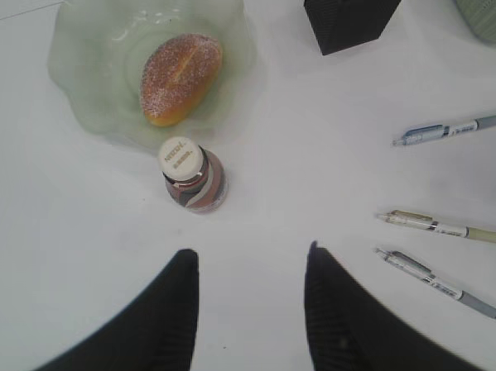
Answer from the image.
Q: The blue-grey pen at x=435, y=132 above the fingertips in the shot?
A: yes
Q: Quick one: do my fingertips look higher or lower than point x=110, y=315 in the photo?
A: higher
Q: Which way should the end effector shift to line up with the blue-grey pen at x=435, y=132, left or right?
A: right
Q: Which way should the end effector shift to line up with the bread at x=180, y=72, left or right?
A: left
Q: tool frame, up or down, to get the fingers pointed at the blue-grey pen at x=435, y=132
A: down
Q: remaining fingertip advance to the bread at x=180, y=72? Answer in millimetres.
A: 321
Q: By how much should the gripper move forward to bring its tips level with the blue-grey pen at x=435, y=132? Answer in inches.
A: 13.4
